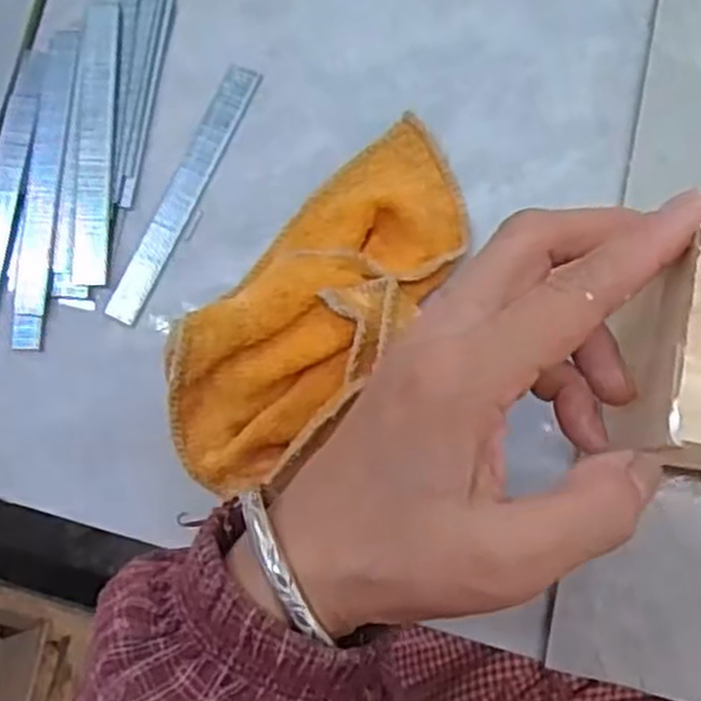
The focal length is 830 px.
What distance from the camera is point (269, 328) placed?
30.2cm

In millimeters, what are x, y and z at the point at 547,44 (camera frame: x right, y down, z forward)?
(79, -122, 334)

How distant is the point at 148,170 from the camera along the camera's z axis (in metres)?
0.343

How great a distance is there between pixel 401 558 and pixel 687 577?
14.9cm

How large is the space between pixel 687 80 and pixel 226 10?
18.7cm

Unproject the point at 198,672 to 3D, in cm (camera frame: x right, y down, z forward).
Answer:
(-4.0, 8.4, 21.2)

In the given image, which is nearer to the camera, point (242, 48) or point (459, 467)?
point (459, 467)

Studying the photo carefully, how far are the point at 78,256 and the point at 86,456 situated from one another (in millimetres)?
81

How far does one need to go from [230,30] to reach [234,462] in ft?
0.586

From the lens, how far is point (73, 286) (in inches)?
13.29

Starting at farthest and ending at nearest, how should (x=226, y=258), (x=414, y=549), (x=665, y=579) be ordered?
(x=226, y=258), (x=665, y=579), (x=414, y=549)

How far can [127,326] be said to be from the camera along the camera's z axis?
0.337 meters

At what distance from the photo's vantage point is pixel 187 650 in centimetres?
21.5

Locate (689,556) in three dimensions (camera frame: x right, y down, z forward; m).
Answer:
(0.123, 0.075, 0.295)

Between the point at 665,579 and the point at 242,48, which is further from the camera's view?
the point at 242,48

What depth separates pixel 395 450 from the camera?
207 mm

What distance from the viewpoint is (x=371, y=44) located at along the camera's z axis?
0.341 meters

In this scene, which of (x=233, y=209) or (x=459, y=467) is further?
(x=233, y=209)

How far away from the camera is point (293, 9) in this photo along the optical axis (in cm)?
34.6

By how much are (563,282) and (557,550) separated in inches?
2.64

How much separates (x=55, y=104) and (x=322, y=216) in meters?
0.122

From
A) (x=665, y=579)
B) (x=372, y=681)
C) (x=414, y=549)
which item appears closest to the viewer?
(x=414, y=549)

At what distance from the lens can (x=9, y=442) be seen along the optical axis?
33.6cm
